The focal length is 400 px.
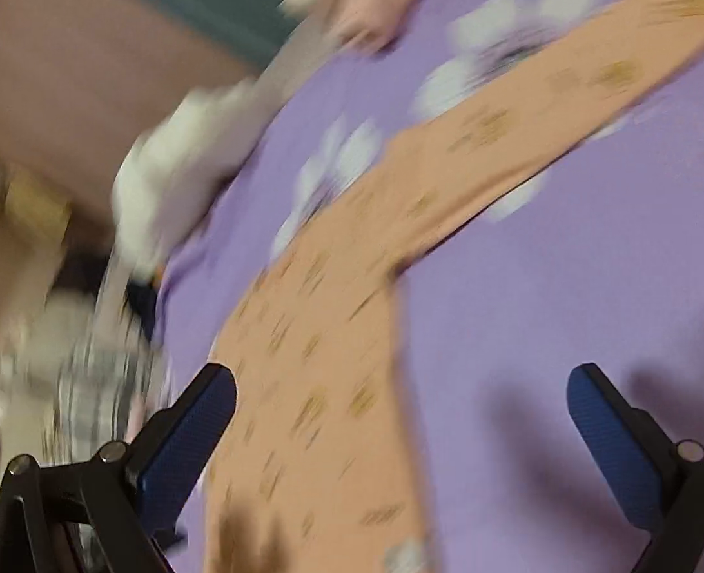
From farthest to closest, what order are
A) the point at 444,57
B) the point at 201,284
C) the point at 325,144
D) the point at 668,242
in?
the point at 201,284 > the point at 325,144 > the point at 444,57 > the point at 668,242

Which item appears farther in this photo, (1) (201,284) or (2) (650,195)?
(1) (201,284)

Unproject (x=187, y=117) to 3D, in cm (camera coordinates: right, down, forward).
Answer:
(-27.9, -26.8, 56.9)

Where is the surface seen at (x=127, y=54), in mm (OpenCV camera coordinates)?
(-834, -782, 1062)

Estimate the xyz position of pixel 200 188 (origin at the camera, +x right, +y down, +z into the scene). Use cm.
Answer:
(-28.1, -17.2, 67.5)

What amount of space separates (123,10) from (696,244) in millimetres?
1562

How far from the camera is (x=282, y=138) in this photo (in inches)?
23.35

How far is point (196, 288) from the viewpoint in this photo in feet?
2.28

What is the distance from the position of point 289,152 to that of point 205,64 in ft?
3.06

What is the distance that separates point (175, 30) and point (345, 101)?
101.6 cm

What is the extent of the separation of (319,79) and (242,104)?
0.453 feet

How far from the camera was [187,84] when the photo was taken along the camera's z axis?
3.987 feet

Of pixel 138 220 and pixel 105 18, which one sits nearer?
pixel 138 220

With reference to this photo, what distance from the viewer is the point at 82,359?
941 millimetres

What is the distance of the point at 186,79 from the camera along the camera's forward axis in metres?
1.20

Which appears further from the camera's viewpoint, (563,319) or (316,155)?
(316,155)

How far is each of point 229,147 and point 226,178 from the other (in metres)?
0.07

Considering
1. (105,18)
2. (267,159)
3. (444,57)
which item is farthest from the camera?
(105,18)

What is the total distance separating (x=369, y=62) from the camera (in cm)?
47.7

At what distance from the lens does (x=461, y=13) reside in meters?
0.38

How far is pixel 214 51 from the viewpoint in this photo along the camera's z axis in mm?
1141

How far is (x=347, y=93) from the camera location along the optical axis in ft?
1.64

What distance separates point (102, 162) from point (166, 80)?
46.9cm
